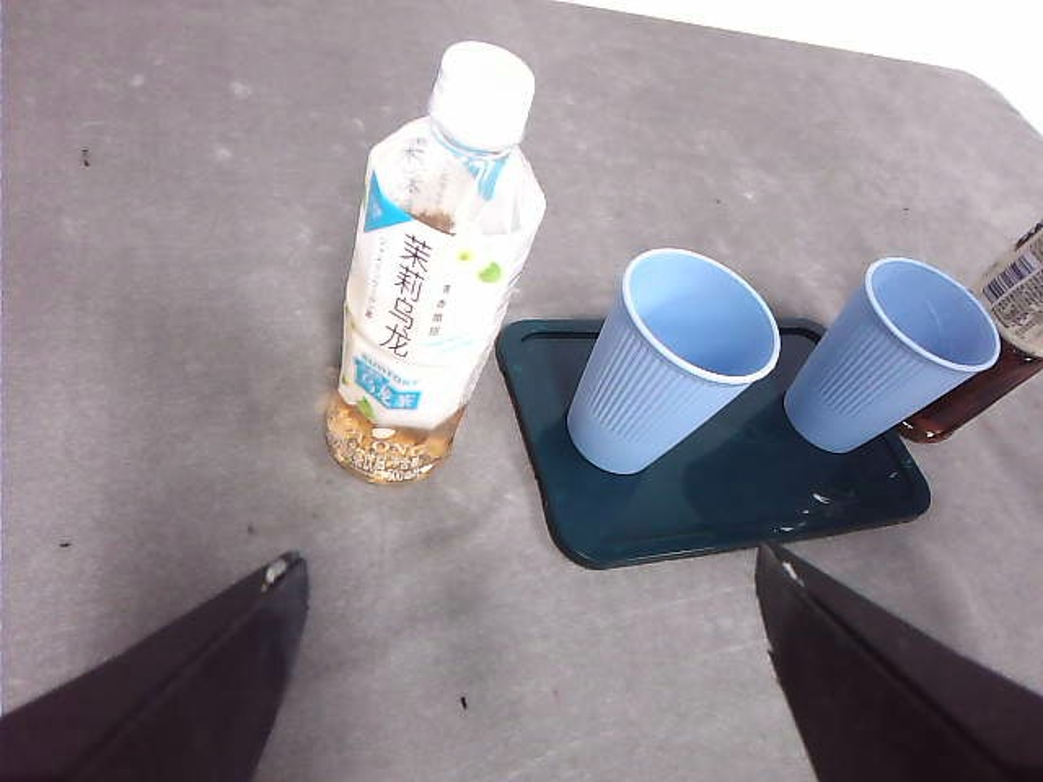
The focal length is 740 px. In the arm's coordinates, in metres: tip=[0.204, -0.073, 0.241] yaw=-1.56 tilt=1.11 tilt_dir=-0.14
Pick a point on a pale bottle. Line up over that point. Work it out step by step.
Pale bottle: at (427, 277)
Spot straight below the gripper: below the image
Offset right in the image: about -0.021 m
Offset up in the image: about 0.138 m
Image right, in the arm's axes = (cos(yaw), sin(yaw)) = (cos(-1.56), sin(-1.56)) = (0.011, -1.000)
Image up, in the arm's axes = (-sin(yaw), cos(yaw)) = (1.000, 0.011)
Move = offset right * image right + offset up * image up = -0.021 * (0.011, -1.000) + 0.138 * (1.000, 0.011) = (0.138, 0.023) m
New position = tip + move = (0.204, -0.073) + (0.138, 0.023) = (0.342, -0.050) m
Length of the move = sqrt(0.138^2 + 0.023^2) = 0.140 m
Lined up already (within 0.02 m)? 0.140 >= 0.02, so no
